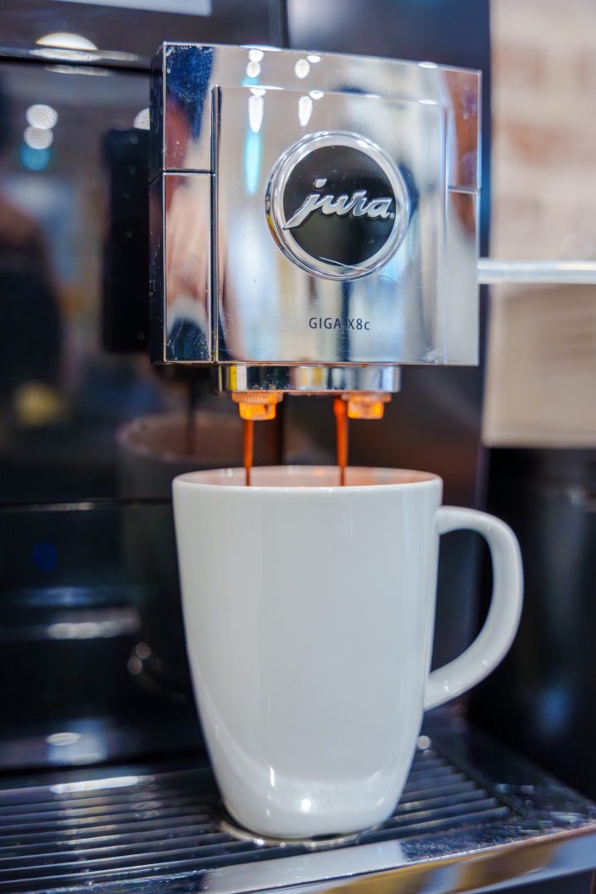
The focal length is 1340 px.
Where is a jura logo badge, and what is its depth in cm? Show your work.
Position in the image: (337, 204)
Edges: (300, 142), (374, 269)
Apparent size = √((374 - 300)² + (269 - 142)²) = 147 px
Actual size ≈ 4.5 cm
Depth = focal length × actual size / apparent size = 1340 × 4.5 / 147 = 41.0 cm
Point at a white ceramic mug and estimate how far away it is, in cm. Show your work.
Position in the image: (324, 635)
Edges: (302, 836), (337, 471)
Apparent size = √((337 - 302)² + (836 - 471)²) = 367 px
Actual size ≈ 11.3 cm
Depth = focal length × actual size / apparent size = 1340 × 11.3 / 367 = 41.3 cm
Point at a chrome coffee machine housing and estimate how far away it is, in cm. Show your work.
Position in the image: (312, 217)
Edges: (226, 45), (395, 389)
Apparent size = √((395 - 226)² + (389 - 45)²) = 383 px
Actual size ≈ 11.6 cm
Depth = focal length × actual size / apparent size = 1340 × 11.6 / 383 = 40.6 cm
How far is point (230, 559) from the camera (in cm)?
40.7
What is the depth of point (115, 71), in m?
0.46
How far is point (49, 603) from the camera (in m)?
0.47
